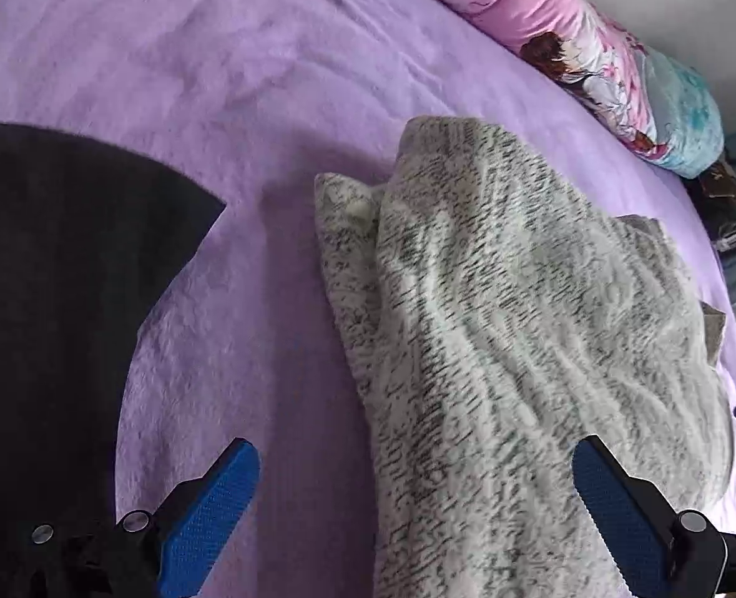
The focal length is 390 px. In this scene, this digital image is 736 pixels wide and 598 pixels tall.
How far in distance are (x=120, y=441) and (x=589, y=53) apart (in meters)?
0.833

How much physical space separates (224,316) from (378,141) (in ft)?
0.651

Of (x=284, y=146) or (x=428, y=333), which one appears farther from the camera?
(x=284, y=146)

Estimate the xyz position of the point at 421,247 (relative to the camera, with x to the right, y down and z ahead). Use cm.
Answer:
(2.5, -2.5, 18.2)

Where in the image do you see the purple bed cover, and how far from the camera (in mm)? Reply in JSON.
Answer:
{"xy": [168, 70], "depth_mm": 240}

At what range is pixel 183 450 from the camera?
0.466ft

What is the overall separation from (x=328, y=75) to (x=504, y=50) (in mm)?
434

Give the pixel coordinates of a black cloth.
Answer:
(24, 319)

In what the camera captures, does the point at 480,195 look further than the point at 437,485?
Yes

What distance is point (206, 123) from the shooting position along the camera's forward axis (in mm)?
235

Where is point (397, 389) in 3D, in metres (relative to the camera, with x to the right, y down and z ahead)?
(0.012, 0.036, 0.153)

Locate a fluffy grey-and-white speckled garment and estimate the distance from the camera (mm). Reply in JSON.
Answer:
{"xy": [499, 369], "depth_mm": 166}

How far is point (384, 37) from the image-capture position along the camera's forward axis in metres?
0.386

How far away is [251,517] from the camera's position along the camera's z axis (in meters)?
0.147

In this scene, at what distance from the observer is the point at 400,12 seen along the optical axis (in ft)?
1.412

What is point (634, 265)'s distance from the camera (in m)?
0.239

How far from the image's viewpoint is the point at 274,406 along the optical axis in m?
0.170

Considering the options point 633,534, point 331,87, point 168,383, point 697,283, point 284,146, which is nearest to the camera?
point 633,534

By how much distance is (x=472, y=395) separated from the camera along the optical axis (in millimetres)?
151

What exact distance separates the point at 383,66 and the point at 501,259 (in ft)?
0.942
